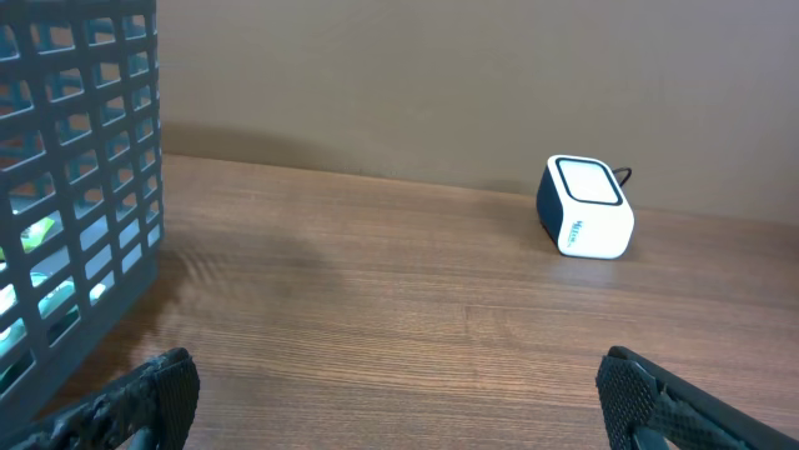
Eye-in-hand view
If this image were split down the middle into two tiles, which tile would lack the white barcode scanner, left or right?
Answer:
left
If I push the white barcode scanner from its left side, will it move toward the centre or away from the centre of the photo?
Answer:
away from the centre
